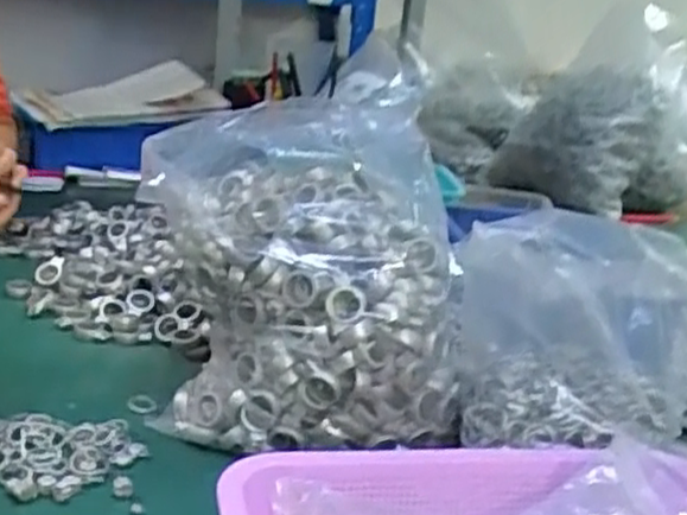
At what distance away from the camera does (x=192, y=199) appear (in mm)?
642

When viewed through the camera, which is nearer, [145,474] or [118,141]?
[145,474]

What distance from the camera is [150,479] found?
1.929ft

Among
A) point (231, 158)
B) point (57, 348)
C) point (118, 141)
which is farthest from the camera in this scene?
point (118, 141)

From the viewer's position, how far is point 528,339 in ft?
2.235

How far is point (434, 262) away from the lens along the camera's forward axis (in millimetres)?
628

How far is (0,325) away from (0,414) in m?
0.155

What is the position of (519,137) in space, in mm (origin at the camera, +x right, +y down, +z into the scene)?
(297, -204, 1519)

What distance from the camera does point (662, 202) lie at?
1492mm

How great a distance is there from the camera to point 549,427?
59.4cm

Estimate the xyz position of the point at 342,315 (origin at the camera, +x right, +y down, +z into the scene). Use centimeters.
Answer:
(-0.1, 3.8, 59.1)

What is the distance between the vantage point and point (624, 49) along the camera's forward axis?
56.49 inches

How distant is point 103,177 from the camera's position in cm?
132.9

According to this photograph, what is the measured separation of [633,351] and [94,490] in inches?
14.89

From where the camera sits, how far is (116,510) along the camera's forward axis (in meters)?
0.552

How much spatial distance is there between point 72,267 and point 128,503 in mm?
368

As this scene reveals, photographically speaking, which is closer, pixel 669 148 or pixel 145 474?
pixel 145 474

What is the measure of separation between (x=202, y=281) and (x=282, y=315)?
72mm

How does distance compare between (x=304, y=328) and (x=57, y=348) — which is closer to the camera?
(x=304, y=328)

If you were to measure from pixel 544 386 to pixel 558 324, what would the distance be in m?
0.077

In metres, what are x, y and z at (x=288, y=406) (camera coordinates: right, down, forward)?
(-0.037, 0.102, 0.609)

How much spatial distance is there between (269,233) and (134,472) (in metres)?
0.187

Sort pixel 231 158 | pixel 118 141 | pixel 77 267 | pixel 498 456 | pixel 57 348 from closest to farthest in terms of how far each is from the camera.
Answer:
pixel 498 456
pixel 231 158
pixel 57 348
pixel 77 267
pixel 118 141
